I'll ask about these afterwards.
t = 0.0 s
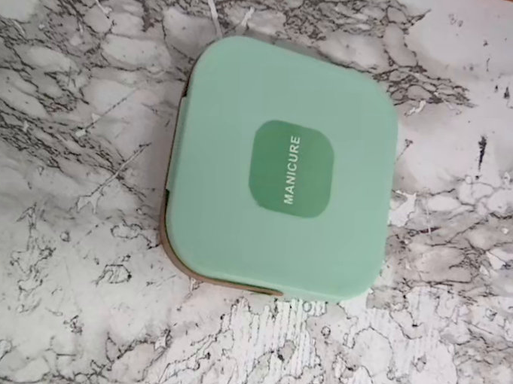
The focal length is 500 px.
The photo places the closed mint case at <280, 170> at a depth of 22.6 cm.
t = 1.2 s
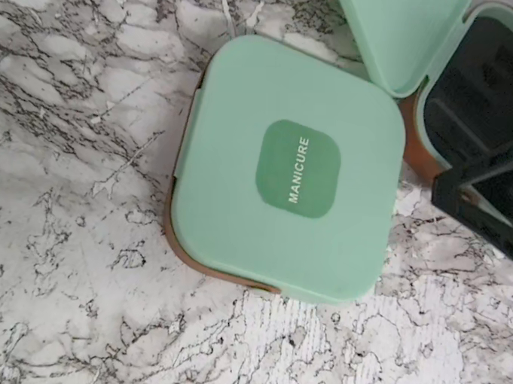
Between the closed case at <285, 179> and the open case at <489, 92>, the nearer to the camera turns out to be the closed case.
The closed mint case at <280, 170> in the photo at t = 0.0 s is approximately 10.5 cm in width.
